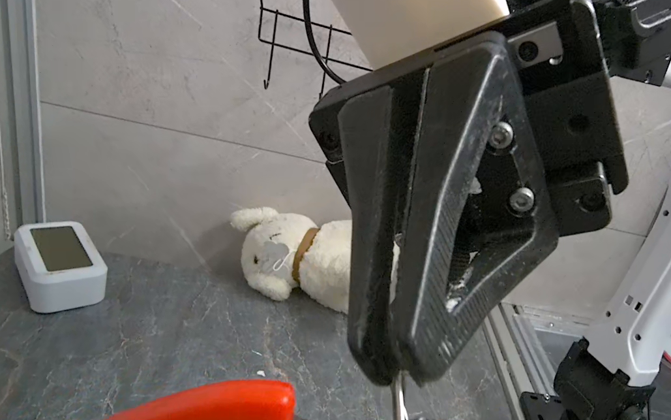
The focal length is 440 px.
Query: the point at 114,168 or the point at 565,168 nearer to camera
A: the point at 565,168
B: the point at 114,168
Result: A
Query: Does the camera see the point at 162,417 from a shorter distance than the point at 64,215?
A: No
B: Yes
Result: B
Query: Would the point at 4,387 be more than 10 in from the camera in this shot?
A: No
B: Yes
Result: B
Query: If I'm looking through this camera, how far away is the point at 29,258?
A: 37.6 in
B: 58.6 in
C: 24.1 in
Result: C
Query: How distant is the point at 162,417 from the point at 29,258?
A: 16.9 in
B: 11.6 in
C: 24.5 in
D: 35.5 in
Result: C
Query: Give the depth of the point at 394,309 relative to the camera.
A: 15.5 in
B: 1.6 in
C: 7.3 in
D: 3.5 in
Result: D
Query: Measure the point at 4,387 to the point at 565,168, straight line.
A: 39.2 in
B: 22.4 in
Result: B
